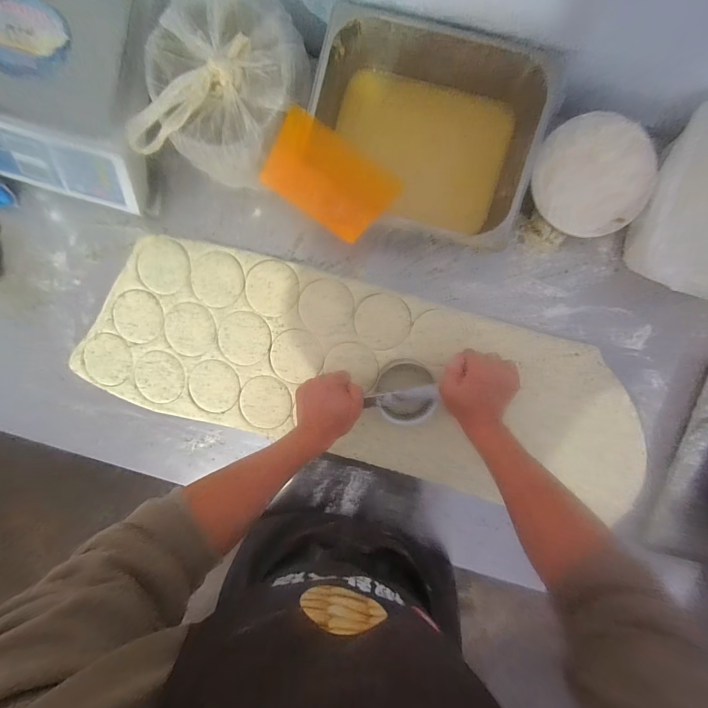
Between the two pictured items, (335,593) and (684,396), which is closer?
(335,593)

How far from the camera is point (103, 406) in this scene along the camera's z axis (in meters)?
0.661

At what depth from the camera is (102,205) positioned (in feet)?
2.025

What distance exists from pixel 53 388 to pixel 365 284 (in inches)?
24.88

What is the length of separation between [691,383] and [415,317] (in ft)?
1.598

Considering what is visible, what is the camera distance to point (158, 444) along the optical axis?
0.667 metres

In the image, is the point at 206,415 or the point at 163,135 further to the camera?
the point at 206,415

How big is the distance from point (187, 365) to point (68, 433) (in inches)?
10.56

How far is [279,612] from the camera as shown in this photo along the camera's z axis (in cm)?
29.6

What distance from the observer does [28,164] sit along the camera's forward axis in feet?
1.967

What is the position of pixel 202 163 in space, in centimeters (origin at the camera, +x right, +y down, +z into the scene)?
(-22.2, -28.0, 51.0)

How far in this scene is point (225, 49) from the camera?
1.518 feet

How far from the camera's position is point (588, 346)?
58.7 cm

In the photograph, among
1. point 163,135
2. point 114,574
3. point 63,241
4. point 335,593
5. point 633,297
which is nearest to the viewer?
point 114,574

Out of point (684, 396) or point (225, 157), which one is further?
point (684, 396)

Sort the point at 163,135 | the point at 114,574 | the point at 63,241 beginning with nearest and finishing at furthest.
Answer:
the point at 114,574 < the point at 163,135 < the point at 63,241

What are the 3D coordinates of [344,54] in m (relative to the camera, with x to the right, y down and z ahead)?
(-0.014, -0.440, 0.509)

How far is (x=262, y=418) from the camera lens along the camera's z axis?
0.650 meters

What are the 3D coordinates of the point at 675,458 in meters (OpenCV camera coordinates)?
(0.576, 0.188, 0.621)

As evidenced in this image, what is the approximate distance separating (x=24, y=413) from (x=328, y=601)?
70.7 centimetres

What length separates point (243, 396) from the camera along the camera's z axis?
2.110 feet

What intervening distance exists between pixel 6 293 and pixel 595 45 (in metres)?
1.083

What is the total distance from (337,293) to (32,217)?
1.998 feet
